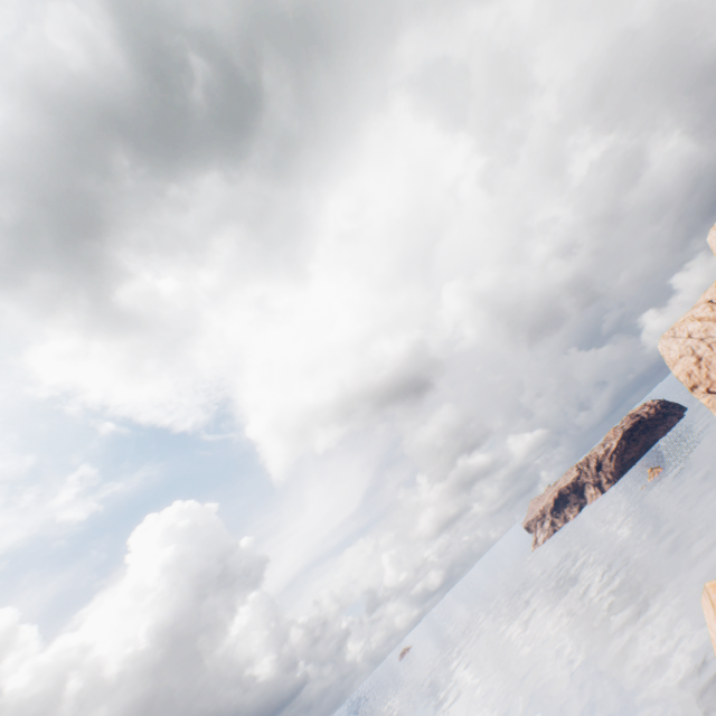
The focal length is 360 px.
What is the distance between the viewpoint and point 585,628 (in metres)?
74.9

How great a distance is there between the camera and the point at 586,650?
67438 mm

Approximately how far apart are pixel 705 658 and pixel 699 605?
11.1 m

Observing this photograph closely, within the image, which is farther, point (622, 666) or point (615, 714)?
point (622, 666)

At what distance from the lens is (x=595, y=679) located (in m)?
58.2

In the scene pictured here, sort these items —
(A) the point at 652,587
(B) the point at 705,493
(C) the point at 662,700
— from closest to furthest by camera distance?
(C) the point at 662,700 < (A) the point at 652,587 < (B) the point at 705,493

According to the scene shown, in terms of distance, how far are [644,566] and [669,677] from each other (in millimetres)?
35745

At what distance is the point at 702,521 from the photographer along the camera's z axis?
71.0 m

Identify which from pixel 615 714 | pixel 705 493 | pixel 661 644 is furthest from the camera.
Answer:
pixel 705 493

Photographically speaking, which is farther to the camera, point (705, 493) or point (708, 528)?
point (705, 493)

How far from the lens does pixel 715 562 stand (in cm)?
5738

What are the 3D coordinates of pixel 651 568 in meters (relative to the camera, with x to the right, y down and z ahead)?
(59.32, 42.60, 72.31)

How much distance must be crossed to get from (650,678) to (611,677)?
9.04 m

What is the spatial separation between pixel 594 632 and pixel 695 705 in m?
35.2

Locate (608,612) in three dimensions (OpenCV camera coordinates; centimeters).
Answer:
(5059, 5150, 7244)

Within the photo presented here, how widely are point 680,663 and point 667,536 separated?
40770 millimetres

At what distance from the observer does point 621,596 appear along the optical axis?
2879 inches

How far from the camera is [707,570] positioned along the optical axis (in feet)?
188

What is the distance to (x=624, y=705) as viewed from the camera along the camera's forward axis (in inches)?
1906

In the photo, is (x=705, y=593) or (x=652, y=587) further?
(x=652, y=587)

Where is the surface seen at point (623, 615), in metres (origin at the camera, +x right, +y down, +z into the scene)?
(49.49, 48.04, 66.69)

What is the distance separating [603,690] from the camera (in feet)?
178

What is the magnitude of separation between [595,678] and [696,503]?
46.1m
